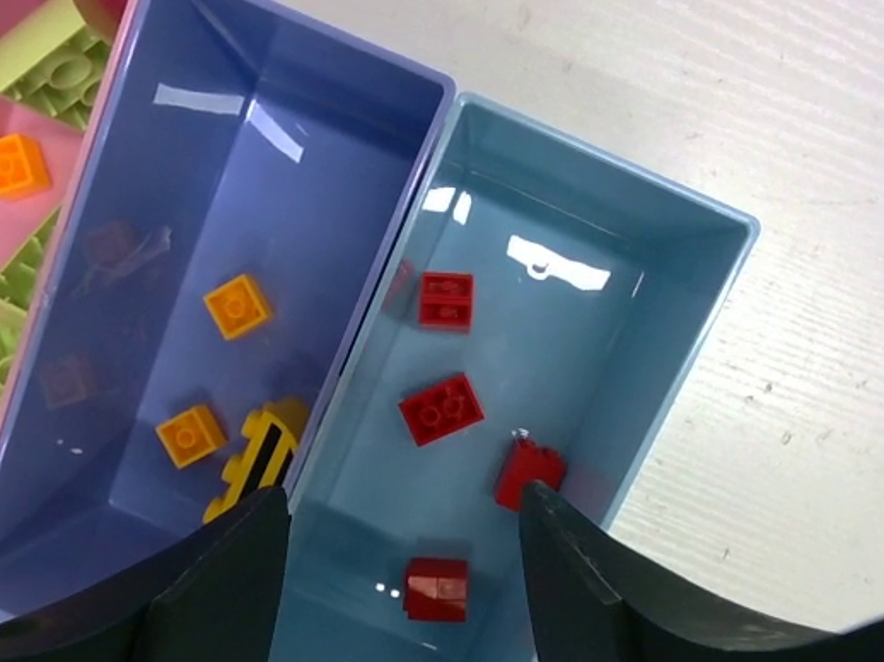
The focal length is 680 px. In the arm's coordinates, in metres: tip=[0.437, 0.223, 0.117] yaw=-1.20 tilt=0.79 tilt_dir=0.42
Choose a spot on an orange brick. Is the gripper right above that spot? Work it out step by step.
Orange brick: at (11, 159)
Spot straight below the gripper: (423, 448)
Offset right in the picture: about -0.131 m
Offset up in the picture: about 0.096 m
Picture right, in the arm's axes = (cos(yaw), sin(yaw)) = (cos(-1.20), sin(-1.20)) = (0.362, -0.932)
Picture up, in the arm's axes = (-sin(yaw), cos(yaw)) = (0.932, 0.362)
Move = offset right * picture right + offset up * picture up = -0.131 * (0.362, -0.932) + 0.096 * (0.932, 0.362) = (0.042, 0.157) m
New position = tip + move = (0.437, 0.223) + (0.042, 0.157) = (0.479, 0.380) m
Length of the move = sqrt(0.042^2 + 0.157^2) = 0.163 m
Lined up (within 0.02 m)? 0.163 >= 0.02, so no
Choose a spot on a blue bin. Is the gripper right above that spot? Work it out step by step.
Blue bin: at (603, 265)
Spot straight below the gripper: (423, 448)
Offset right in the picture: about 0.059 m
Offset up in the picture: about 0.060 m
Picture right, in the arm's axes = (cos(yaw), sin(yaw)) = (cos(-1.20), sin(-1.20)) = (0.362, -0.932)
Picture up, in the arm's axes = (-sin(yaw), cos(yaw)) = (0.932, 0.362)
Move = offset right * picture right + offset up * picture up = 0.059 * (0.362, -0.932) + 0.060 * (0.932, 0.362) = (0.077, -0.033) m
New position = tip + move = (0.437, 0.223) + (0.077, -0.033) = (0.514, 0.190) m
Length of the move = sqrt(0.077^2 + (-0.033)^2) = 0.084 m
Lined up (within 0.02 m)? 0.084 >= 0.02, so no
